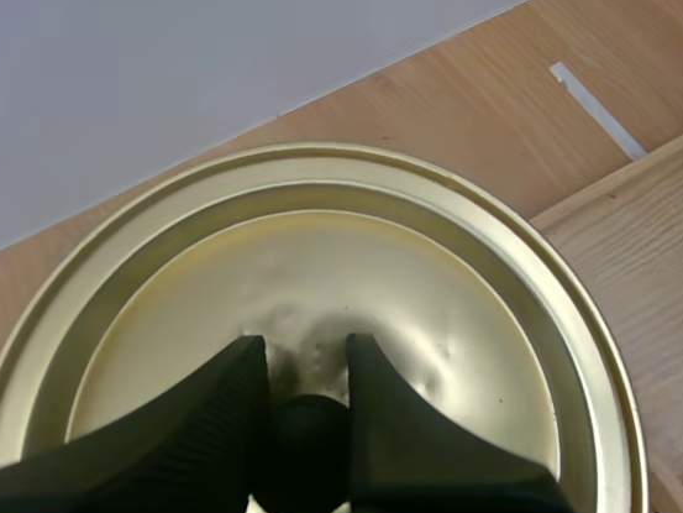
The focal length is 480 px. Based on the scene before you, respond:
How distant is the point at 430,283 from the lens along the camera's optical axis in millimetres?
148

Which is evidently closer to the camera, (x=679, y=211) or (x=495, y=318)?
(x=495, y=318)

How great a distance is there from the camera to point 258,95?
298mm

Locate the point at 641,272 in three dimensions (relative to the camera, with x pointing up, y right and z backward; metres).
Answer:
(-0.009, 0.171, -0.263)

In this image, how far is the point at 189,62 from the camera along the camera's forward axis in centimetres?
25.1

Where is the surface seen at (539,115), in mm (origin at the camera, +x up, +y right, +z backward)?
(94, 132, -314)

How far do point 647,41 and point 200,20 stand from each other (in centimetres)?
30.9

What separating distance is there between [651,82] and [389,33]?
0.609ft

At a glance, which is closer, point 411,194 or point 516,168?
point 411,194

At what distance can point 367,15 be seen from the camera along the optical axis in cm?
28.5

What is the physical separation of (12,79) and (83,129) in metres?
0.044

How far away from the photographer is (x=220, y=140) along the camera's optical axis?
12.42 inches

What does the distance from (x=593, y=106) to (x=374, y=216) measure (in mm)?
245

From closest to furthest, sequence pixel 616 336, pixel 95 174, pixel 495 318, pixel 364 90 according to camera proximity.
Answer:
pixel 495 318, pixel 616 336, pixel 95 174, pixel 364 90

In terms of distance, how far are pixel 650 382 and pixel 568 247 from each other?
0.082m

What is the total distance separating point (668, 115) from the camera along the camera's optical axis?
30.9 cm

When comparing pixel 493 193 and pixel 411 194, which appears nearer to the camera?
pixel 411 194

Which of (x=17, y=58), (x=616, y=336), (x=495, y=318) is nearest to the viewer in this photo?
(x=495, y=318)

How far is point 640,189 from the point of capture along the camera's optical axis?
11.05 inches

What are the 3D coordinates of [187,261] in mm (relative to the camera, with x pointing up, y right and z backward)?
(-2, -48, -151)

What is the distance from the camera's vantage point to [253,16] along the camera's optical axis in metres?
0.246

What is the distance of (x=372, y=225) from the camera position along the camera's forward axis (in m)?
0.152

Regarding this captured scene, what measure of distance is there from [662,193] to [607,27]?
142mm
